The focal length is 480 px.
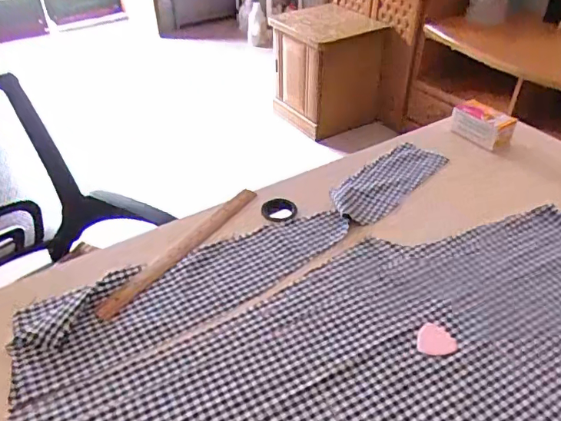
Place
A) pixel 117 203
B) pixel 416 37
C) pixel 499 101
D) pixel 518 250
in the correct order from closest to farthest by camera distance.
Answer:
1. pixel 518 250
2. pixel 117 203
3. pixel 499 101
4. pixel 416 37

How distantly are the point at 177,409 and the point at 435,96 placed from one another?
5.850 ft

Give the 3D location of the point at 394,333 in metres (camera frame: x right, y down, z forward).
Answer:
(0.142, 0.153, 0.600)

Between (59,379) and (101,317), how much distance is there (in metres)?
0.091

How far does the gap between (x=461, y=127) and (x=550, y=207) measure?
23.1 centimetres

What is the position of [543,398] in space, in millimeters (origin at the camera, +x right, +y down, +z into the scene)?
(291, 207, 533)

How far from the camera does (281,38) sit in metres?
2.019

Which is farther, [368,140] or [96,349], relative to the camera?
[368,140]

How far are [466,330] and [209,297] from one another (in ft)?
1.090

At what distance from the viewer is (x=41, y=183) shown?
1.061 m

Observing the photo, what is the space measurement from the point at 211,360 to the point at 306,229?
0.857ft

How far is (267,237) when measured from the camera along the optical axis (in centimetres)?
73.4

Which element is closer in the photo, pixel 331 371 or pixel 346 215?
pixel 331 371

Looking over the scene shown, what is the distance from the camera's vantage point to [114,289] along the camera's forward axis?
0.658 metres

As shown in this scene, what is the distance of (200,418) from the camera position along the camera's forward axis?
518 mm

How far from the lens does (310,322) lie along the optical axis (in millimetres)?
613

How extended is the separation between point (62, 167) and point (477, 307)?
2.865 feet

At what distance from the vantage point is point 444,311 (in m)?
0.623

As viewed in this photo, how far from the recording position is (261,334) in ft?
1.971

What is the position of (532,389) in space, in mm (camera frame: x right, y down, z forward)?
(284, 201, 544)

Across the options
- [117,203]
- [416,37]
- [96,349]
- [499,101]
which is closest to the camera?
[96,349]

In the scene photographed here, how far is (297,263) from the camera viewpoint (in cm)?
70.0
